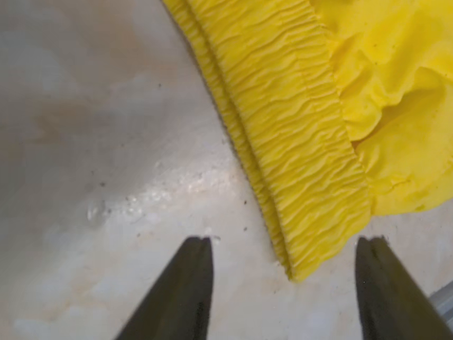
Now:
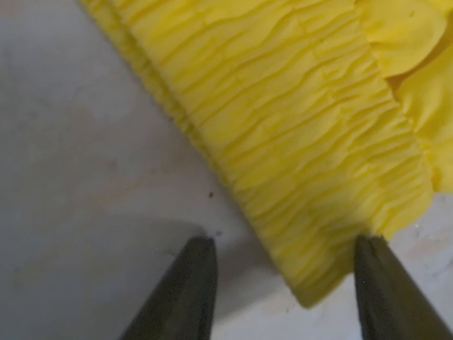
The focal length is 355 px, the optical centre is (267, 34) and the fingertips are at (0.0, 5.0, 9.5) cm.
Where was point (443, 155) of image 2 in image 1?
[378, 189]
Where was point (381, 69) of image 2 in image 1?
[349, 136]
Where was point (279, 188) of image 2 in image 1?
[296, 197]
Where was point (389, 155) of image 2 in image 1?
[352, 185]
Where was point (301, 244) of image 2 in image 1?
[302, 234]
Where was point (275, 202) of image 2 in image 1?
[293, 204]
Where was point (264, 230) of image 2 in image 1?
[284, 221]
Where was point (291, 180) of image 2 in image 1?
[303, 194]
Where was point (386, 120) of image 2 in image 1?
[350, 164]
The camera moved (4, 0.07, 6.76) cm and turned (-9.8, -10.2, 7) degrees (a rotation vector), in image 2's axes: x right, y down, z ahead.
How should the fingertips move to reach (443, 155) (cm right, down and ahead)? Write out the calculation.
Match in image 1: (378, 189)
Lens distortion: small, but non-square pixels can throw off triangulation
Depth ≈ 10.1 cm
Right of the camera ≈ 5.0 cm
Down from the camera ≈ 3.2 cm
From the fingertips = (right, down, depth) − fingertips = (5.0, 3.2, 10.1) − (0.0, 5.0, 9.5) = (5.0, -1.8, 0.6) cm
If I closed now, would that point be between the fingertips? maybe
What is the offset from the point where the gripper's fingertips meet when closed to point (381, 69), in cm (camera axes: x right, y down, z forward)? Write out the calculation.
Match in image 1: (349, 136)
Lens distortion: small
Corrected for the turn = (349, 136) rotated by (9.8, 10.2, -7) degrees = (424, 62)
Disparity in x = 424 − 381 = 43 px
Pixels from centre = 424 − 267 = 157 px
Depth = (focal length × move right − pixels from centre × move ahead) ÷ disparity = (355 × 4 − 157 × 6.76) ÷ 43 = (1420 − 1061.32) ÷ 43 = 358.68 ÷ 43 = 8.3 cm
Right of the camera = (x − centre x) × depth ÷ focal length = (381 − 267) × 8.3 ÷ 355 = 2.7 cm
Down from the camera = (y − centre y) × depth ÷ focal length = (69 − 34) × 8.3 ÷ 355 = 0.8 cm
From the fingertips = (right, down, depth) − fingertips = (2.7, 0.8, 8.3) − (0.0, 5.0, 9.5) = (2.7, -4.2, -1.2) cm
If I closed now, would that point be between the fingertips? no
